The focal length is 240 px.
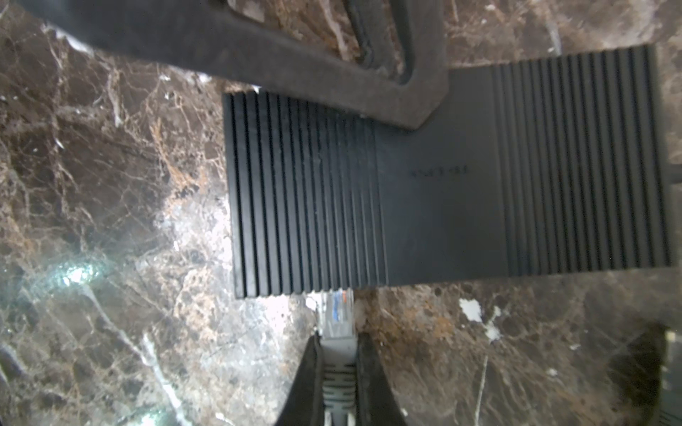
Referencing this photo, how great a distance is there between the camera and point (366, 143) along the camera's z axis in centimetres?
7.9

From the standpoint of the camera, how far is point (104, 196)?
0.366 feet

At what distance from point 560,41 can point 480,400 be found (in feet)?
0.485

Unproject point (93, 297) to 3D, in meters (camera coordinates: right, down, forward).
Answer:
(-0.115, 0.038, 0.111)

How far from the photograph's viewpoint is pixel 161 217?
4.32 inches

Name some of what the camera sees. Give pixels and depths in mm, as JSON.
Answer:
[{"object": "plug", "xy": [336, 313], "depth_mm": 89}, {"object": "black ribbed switch", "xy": [442, 176], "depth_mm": 78}]

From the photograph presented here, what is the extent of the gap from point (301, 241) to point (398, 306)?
53 mm

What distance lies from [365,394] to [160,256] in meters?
0.104

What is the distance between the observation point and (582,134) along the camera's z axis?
0.248ft

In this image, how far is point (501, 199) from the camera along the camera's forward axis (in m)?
0.076

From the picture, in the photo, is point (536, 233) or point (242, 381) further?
point (242, 381)

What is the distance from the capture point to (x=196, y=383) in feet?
0.353

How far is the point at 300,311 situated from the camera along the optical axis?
0.105m

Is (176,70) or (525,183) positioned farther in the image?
(176,70)

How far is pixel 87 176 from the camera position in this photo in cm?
11.2

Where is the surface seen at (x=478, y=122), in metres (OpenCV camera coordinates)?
(0.045, -0.027, 0.078)

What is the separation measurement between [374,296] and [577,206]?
3.00 inches

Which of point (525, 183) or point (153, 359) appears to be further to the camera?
point (153, 359)
